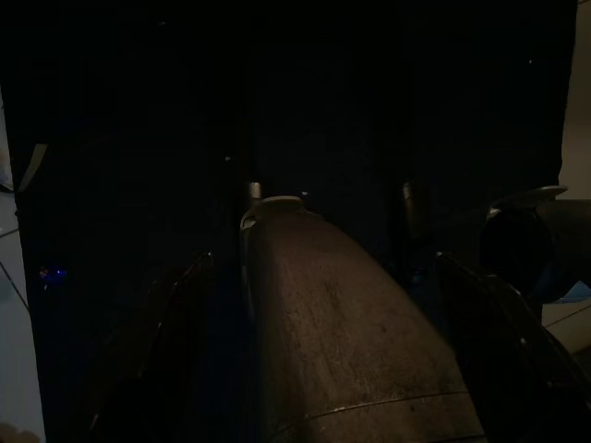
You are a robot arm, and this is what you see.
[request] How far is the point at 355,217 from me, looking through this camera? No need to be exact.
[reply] 27 in
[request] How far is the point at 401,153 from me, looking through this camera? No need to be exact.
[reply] 27 in
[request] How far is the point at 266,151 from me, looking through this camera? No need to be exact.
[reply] 25 in
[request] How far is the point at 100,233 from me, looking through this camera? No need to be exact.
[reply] 25 in
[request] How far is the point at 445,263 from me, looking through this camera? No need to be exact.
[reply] 4 in
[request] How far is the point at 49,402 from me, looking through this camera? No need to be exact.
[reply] 26 in
